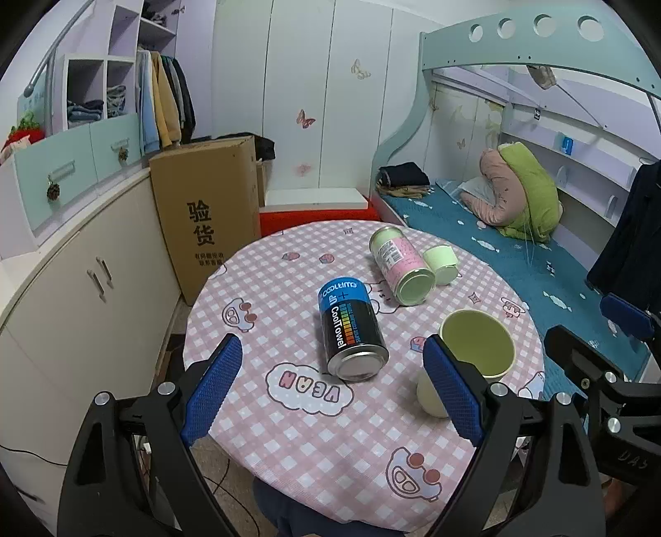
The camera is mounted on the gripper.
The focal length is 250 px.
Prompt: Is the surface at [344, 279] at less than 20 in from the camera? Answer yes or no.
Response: yes

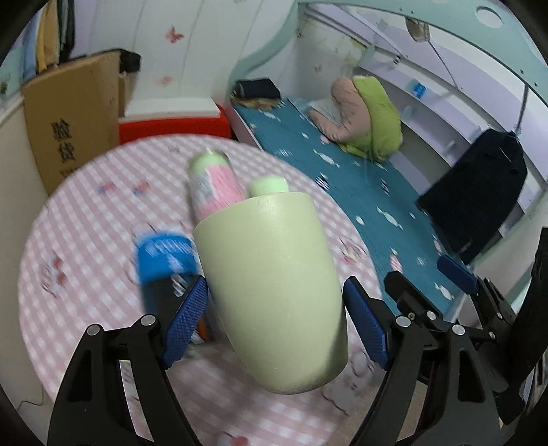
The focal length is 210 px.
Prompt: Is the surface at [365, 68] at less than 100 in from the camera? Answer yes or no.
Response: yes

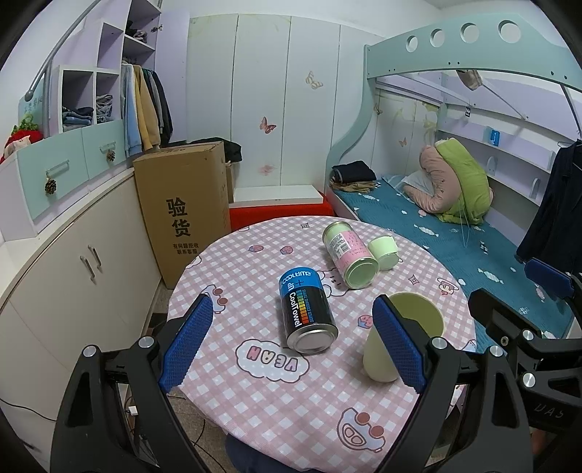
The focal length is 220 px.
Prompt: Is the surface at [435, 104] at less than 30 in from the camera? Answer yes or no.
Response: no

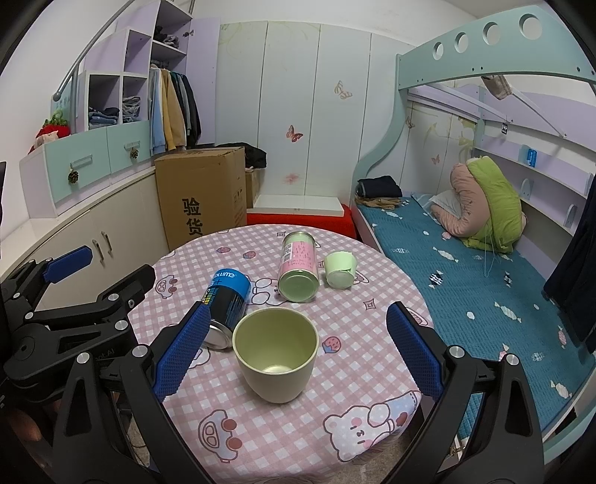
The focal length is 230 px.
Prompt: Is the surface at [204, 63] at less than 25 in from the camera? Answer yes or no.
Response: no

